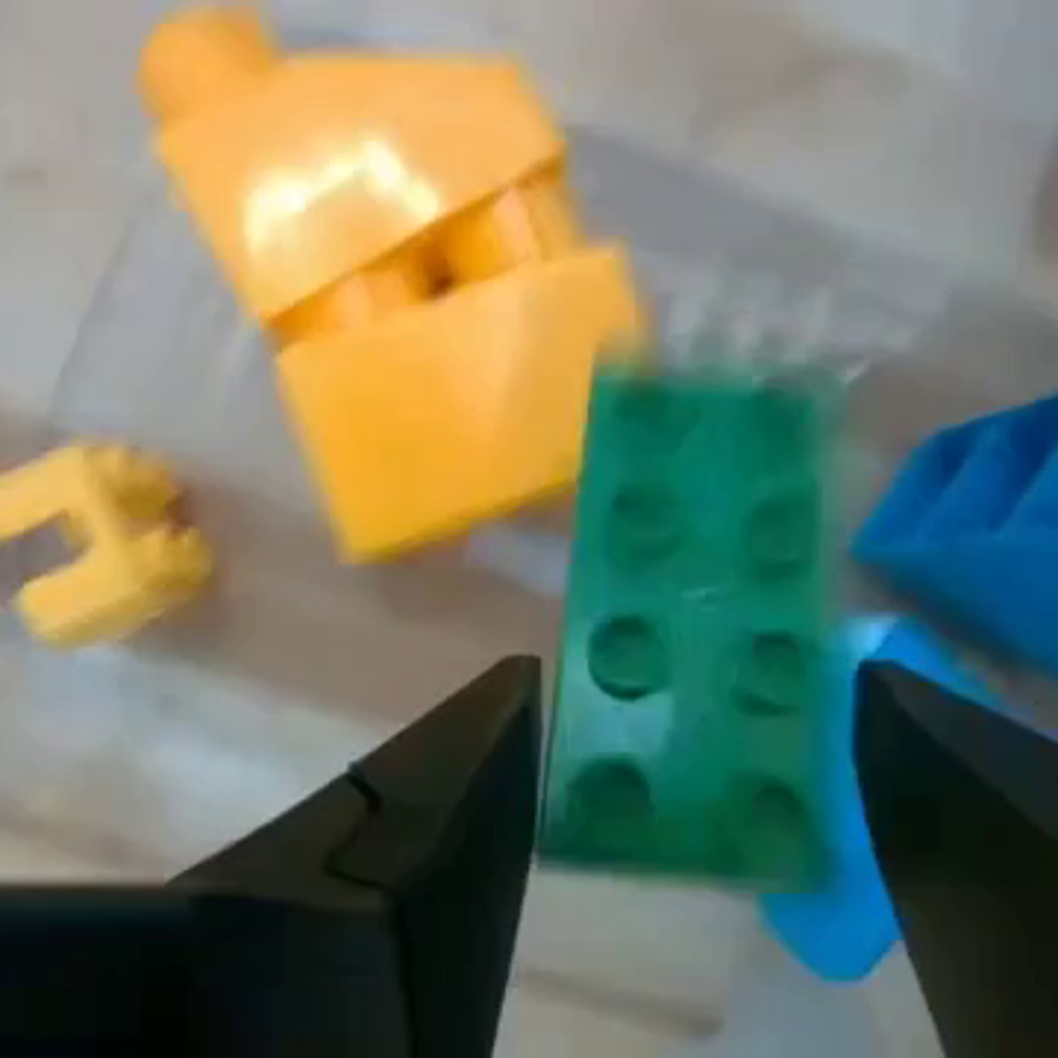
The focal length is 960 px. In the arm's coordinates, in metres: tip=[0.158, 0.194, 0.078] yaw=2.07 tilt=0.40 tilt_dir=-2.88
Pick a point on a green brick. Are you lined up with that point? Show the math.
Green brick: pixel (683, 615)
Going straight down, the gripper lands at: (702, 694)
Error right in the image ≈ -0.005 m
Error up in the image ≈ 0.010 m
Image right, in the arm's axes = (cos(yaw), sin(yaw)) = (cos(2.07), sin(2.07)) = (-0.479, 0.878)
Image up, in the arm's axes = (-sin(yaw), cos(yaw)) = (-0.878, -0.479)
Move = error right * image right + error up * image up = -0.005 * (-0.479, 0.878) + 0.010 * (-0.878, -0.479) = (-0.006, -0.009) m
Target = tip + move = (0.158, 0.194) + (-0.006, -0.009) = (0.152, 0.185) m
Distance to move = sqrt((-0.006)^2 + (-0.009)^2) = 0.011 m
Lined up (within 0.02 m)? 0.011 < 0.02, so yes
